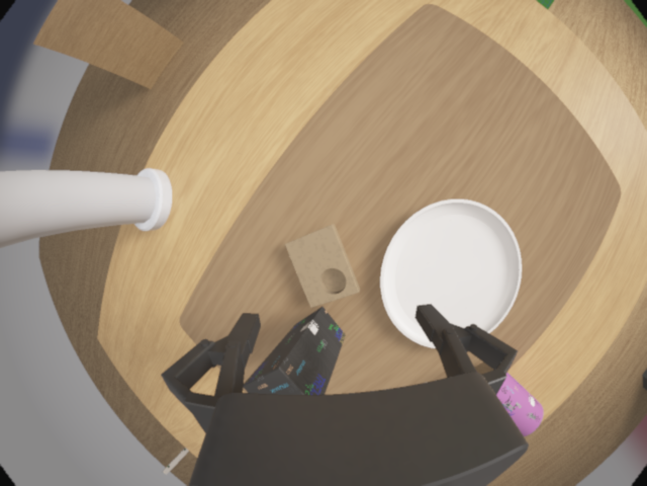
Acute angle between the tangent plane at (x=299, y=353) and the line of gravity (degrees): 0 deg
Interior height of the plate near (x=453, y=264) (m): 0.008 metres
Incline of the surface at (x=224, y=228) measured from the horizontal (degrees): 3 deg
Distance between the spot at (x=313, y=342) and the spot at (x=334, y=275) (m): 0.075 metres
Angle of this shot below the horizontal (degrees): 76 deg
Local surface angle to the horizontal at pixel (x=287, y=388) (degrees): 1 deg
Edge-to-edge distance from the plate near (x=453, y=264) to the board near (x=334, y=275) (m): 0.021 metres
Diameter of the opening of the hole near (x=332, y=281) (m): 0.026 metres
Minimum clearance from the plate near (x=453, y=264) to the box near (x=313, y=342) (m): 0.052 metres
